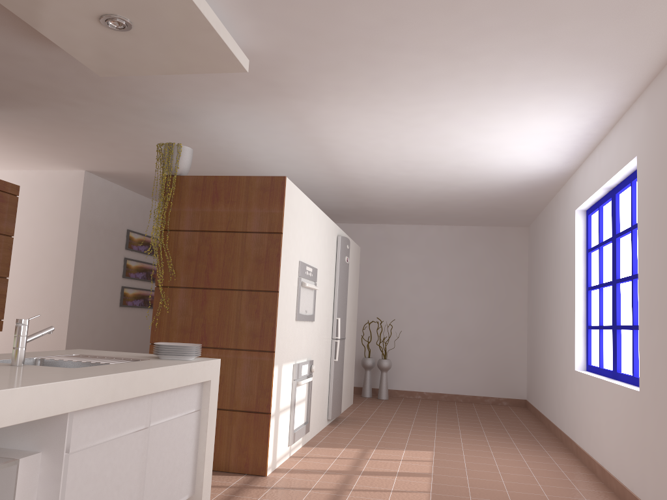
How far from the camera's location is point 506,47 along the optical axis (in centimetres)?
303

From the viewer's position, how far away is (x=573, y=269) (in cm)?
525

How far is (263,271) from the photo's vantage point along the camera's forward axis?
393 centimetres

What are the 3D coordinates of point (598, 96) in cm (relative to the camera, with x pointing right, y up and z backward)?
(164, 96, -359)

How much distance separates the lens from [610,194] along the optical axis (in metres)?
4.48

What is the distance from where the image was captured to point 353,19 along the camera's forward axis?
283 centimetres

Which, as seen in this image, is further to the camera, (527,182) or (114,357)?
(527,182)

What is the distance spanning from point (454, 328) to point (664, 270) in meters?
5.25

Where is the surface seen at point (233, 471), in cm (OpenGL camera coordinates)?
(-65, -145, -378)

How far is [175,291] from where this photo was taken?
4026mm

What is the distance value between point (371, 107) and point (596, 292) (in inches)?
108

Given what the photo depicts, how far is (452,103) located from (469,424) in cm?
376

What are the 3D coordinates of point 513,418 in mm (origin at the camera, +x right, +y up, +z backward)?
(2113, -1983, -6777)

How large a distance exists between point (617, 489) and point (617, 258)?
161cm

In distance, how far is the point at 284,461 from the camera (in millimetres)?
4160

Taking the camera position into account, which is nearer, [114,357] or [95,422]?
[95,422]

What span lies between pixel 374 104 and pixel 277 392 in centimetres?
207

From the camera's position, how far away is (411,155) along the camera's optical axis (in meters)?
5.06

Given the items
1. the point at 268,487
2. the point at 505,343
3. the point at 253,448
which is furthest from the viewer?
the point at 505,343

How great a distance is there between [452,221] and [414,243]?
2.26 ft

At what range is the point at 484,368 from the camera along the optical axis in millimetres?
8075

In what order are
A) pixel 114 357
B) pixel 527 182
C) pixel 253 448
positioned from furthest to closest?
pixel 527 182, pixel 253 448, pixel 114 357

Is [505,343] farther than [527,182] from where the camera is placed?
Yes
